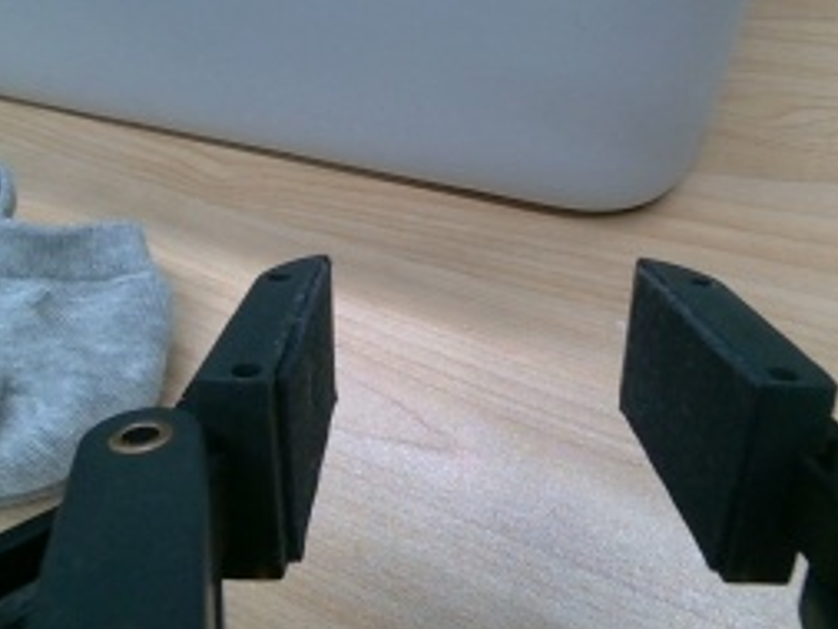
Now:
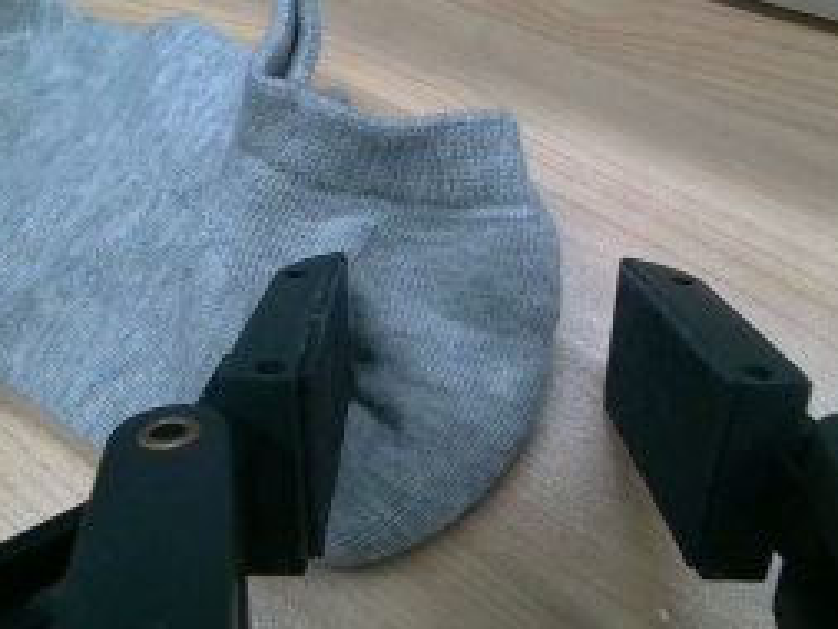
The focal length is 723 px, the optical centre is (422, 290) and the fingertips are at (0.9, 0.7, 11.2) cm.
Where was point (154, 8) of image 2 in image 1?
out of view
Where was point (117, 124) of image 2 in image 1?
out of view
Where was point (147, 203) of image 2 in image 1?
out of view
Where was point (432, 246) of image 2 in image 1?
[88, 305]
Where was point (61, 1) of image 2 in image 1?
out of view
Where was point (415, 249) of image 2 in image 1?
[77, 307]
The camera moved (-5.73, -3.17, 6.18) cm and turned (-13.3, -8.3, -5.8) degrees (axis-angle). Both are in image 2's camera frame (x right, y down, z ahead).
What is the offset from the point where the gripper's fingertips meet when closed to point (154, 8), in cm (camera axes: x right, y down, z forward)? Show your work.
In image 1: out of view, so can't triangulate
Depth by eye: about 17.3 cm
Right of the camera = (x - centre x) * depth / focal length = (154 - 422) * 17.3 / 723 = -6.4 cm
Down from the camera = (y - centre y) * depth / focal length = (8 - 290) * 17.3 / 723 = -6.7 cm
Offset = (right, down, depth) - fingertips = (-6.4, -6.7, 17.3) - (0.9, 0.7, 11.2) = (-7.3, -7.4, 6.1) cm
Between the fingers? no
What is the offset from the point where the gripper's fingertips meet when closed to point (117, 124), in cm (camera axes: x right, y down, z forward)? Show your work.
In image 1: out of view, so can't triangulate
Depth by eye: about 13.8 cm
Right of the camera = (x - centre x) * depth / focal length = (117 - 422) * 13.8 / 723 = -5.8 cm
Down from the camera = (y - centre y) * depth / focal length = (124 - 290) * 13.8 / 723 = -3.2 cm
Offset = (right, down, depth) - fingertips = (-5.8, -3.2, 13.8) - (0.9, 0.7, 11.2) = (-6.7, -3.9, 2.6) cm
Between the fingers? no
